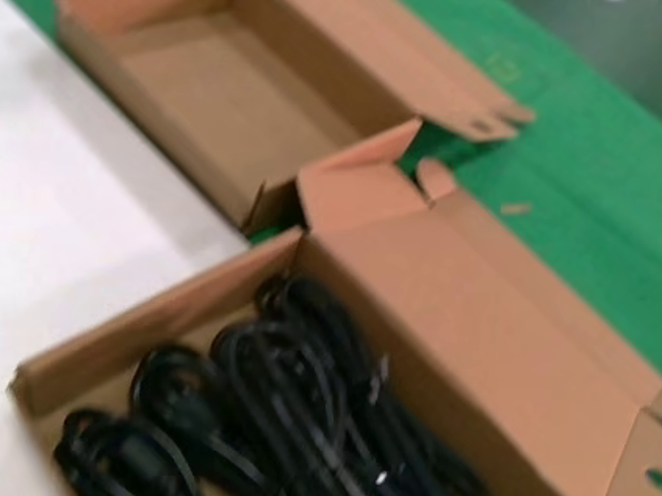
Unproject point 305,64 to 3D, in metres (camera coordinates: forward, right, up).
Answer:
(0.577, -0.023, 0.169)

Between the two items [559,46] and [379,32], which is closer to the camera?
[379,32]

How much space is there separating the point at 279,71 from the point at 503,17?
0.37 meters

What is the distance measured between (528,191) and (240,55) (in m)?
0.30

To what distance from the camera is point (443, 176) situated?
21.66 inches

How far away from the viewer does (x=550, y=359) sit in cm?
43.8

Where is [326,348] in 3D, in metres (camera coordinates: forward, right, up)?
(0.359, -0.002, -0.059)

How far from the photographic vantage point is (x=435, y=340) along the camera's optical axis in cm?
36.4

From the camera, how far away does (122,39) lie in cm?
53.9

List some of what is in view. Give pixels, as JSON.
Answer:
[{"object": "cords", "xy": [305, 479]}]

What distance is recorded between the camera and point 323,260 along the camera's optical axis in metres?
0.38

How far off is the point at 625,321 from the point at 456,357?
0.748 feet

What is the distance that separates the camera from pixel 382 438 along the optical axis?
33.6 cm

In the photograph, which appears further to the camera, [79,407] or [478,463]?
[478,463]

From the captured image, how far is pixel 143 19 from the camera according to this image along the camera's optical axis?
0.55 meters

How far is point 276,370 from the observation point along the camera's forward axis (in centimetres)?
31.3

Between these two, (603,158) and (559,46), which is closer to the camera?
(603,158)

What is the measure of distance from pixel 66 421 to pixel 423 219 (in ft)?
1.00
